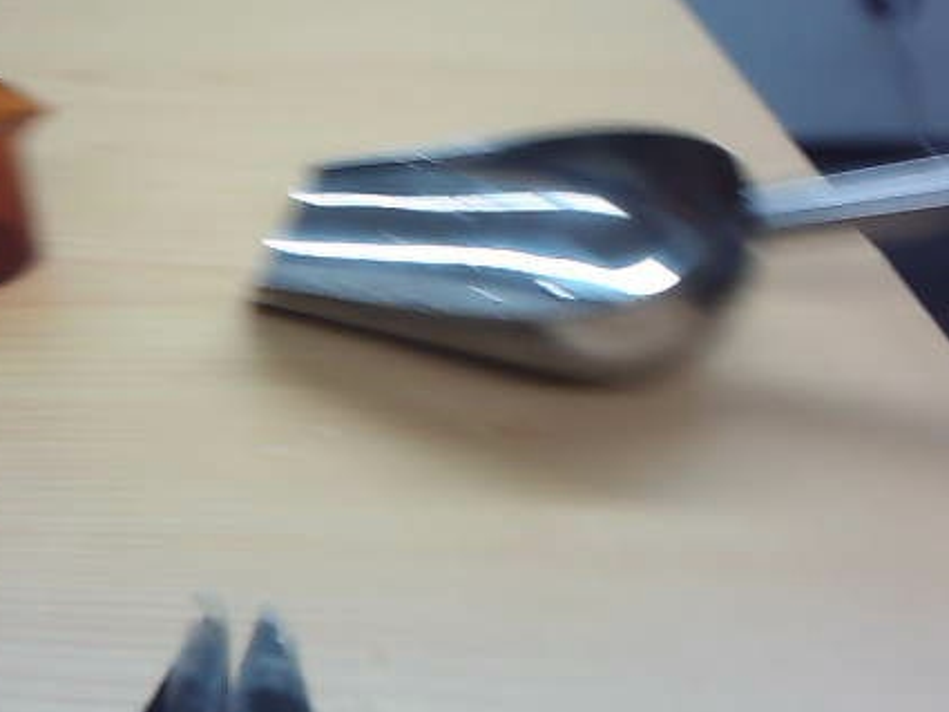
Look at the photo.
Does aligning the hand with the metal scoop near [579, 253] involve moving right?
yes
By how much should the gripper move forward to bring its tips level with the metal scoop near [579, 253]? Measure in inches. Just the number.
9.6
